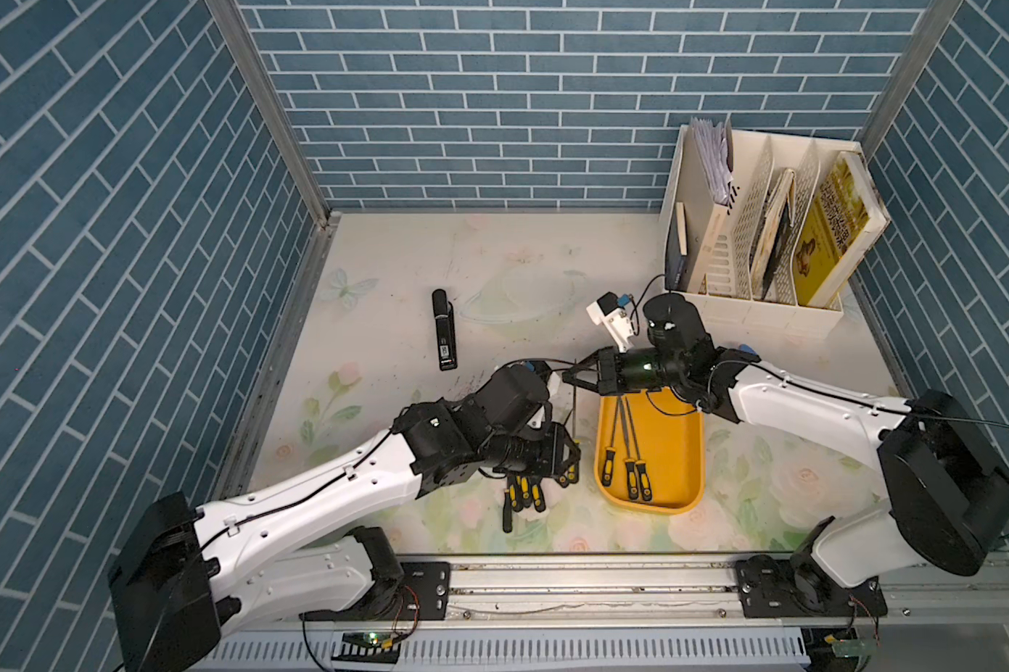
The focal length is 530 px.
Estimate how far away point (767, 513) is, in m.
0.827
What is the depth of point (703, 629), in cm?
73.5
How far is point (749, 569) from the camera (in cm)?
74.4
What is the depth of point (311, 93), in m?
1.033
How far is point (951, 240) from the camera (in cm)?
90.0
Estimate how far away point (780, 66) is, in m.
0.998
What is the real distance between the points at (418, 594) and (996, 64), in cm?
115.1
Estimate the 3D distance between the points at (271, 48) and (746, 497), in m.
1.114
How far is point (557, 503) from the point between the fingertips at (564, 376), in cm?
20.6
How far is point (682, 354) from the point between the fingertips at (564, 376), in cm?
20.8
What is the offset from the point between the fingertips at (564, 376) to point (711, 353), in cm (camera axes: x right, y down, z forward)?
18.9, -5.5, -11.3
